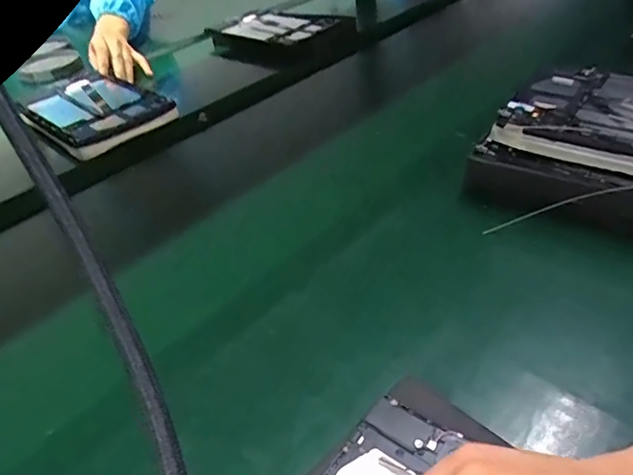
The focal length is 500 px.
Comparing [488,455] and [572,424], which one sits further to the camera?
[572,424]

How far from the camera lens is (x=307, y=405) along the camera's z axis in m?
0.34

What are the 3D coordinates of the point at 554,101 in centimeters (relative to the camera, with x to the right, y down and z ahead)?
(22.3, -12.8, 47.2)

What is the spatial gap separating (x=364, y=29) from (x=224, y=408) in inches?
48.69

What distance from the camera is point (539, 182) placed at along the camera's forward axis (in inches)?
17.84

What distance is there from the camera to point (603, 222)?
1.415 feet

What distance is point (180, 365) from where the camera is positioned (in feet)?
1.20

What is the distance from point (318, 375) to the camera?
1.201 ft

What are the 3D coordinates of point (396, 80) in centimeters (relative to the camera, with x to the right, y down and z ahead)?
(21.6, -42.7, 136.8)

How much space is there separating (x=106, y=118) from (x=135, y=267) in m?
0.44

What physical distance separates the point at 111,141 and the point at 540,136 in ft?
1.72

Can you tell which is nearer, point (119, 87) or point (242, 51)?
point (119, 87)

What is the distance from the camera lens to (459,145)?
0.59 metres

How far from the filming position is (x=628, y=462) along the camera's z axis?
21.4 cm

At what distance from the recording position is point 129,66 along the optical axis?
2.754 feet

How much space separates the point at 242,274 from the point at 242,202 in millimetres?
145

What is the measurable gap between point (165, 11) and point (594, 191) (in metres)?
1.12

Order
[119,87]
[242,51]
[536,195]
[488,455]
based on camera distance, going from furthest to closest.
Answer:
[242,51] → [119,87] → [536,195] → [488,455]

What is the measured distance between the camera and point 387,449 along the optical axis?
295mm

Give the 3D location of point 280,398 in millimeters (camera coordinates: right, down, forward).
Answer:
(-25, 112, 349)

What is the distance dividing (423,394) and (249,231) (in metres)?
0.66

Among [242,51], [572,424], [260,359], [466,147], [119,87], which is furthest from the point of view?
[242,51]
